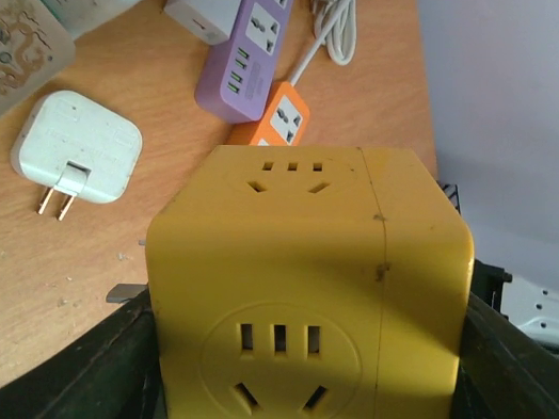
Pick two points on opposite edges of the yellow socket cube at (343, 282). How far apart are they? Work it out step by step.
Actual size ≈ 5.6 cm
Edges: (148, 282), (469, 282)
Size in the image = 469 - 148 = 321 px
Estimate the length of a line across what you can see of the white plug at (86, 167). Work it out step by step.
Actual size ≈ 6.6 cm
Edges: (21, 133), (125, 188)
Size in the image = √((125 - 21)² + (188 - 133)²) = 118 px
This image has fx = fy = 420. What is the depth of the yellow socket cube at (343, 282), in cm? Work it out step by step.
Depth = focal length × actual size / size in the image = 420 × 5.6 / 321 = 7.3 cm
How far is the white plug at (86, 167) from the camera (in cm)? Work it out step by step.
Depth = focal length × actual size / size in the image = 420 × 6.6 / 118 = 23.5 cm
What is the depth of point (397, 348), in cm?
7.5
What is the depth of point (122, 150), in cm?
26.8
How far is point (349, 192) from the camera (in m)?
0.086
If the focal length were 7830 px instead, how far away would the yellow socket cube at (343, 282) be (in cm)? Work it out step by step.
Depth = focal length × actual size / size in the image = 7830 × 5.6 / 321 = 136.6 cm
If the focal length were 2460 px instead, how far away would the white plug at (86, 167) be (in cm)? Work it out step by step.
Depth = focal length × actual size / size in the image = 2460 × 6.6 / 118 = 137.6 cm
